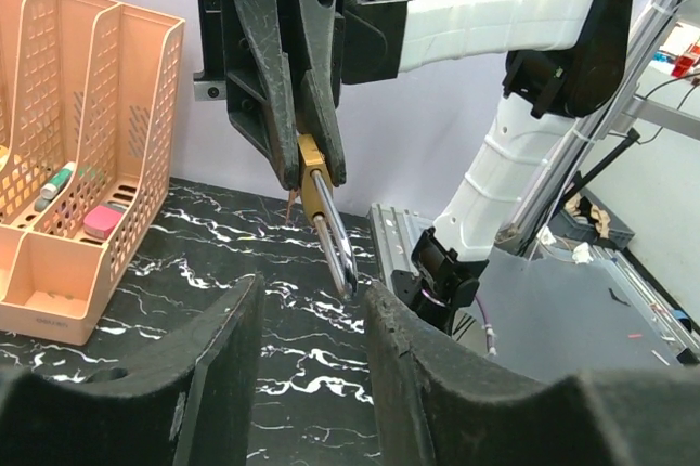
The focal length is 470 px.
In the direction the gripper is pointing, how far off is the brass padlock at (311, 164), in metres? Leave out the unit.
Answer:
0.055
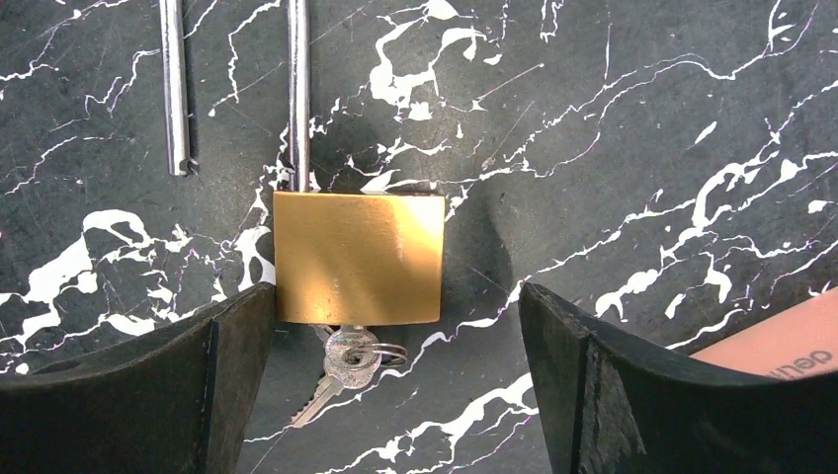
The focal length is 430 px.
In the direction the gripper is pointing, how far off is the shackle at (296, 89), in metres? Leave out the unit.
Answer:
0.045
